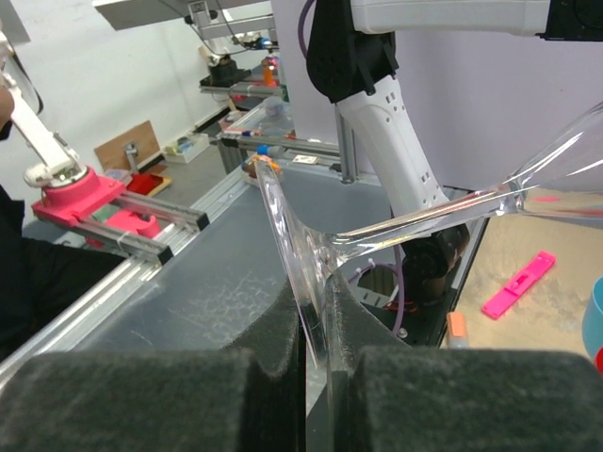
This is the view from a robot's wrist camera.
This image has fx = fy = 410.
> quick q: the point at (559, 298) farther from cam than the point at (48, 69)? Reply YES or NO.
NO.
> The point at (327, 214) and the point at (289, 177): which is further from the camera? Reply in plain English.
The point at (289, 177) is farther.
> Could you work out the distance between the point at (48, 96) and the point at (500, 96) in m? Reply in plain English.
About 2.391m apart.
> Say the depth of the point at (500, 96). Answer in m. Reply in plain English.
The camera is 0.672m from the point at (500, 96).
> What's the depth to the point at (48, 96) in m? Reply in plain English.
Estimated at 2.279m.
